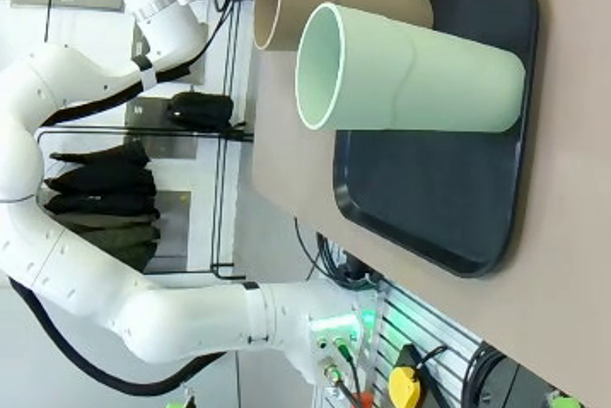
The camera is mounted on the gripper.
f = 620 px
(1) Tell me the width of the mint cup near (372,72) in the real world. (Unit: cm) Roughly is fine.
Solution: 7 centimetres
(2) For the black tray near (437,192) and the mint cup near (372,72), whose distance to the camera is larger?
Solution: The black tray
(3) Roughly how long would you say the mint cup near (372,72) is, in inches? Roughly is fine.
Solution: 7 inches
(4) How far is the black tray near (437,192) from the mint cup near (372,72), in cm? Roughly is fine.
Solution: 20 centimetres
